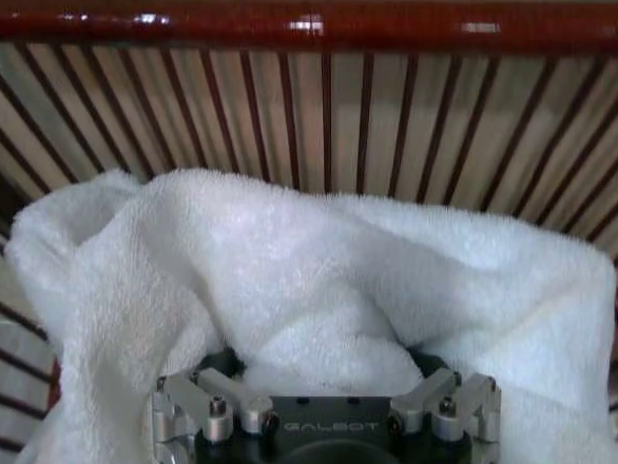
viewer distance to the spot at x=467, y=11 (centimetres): 14.4
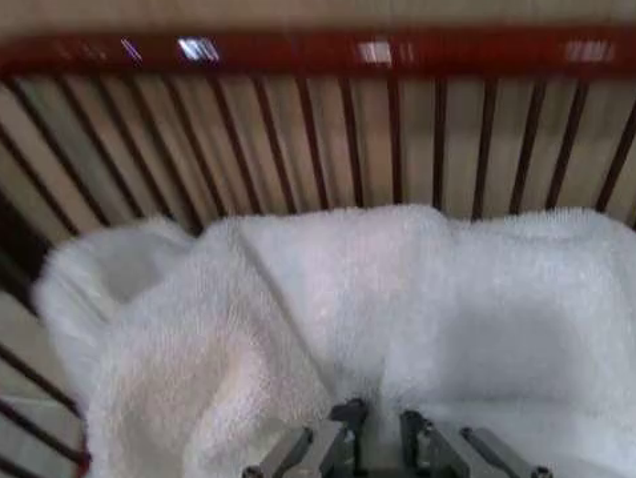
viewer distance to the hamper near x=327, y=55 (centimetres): 17.7
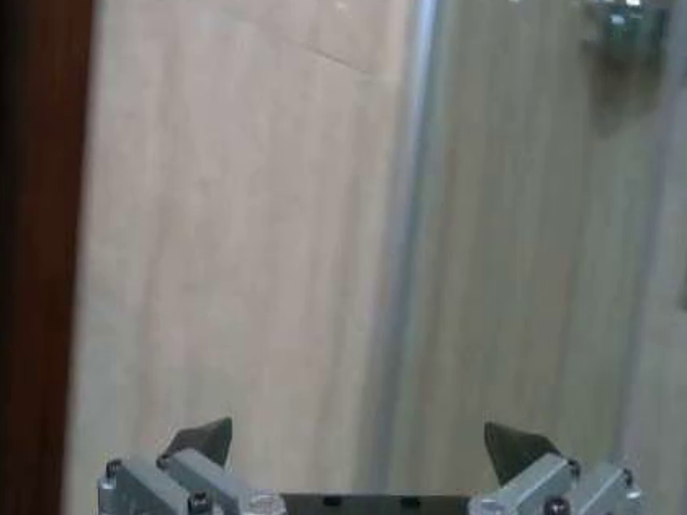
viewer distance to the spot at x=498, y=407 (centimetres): 77.1
